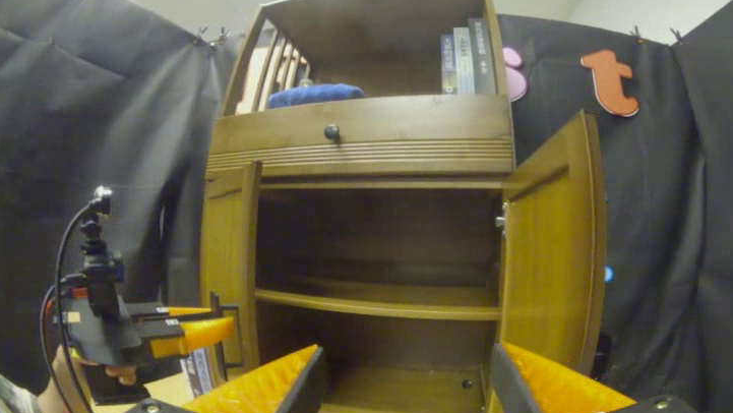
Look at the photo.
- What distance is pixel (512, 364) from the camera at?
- 11.4 centimetres
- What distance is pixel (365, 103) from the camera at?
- 53.0 centimetres
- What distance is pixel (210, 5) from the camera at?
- 150.3 centimetres
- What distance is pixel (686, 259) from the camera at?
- 61.7 centimetres
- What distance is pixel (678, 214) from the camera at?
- 64.9 centimetres
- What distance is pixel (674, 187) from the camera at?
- 66.4 centimetres
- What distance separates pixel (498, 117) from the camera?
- 46.3 centimetres
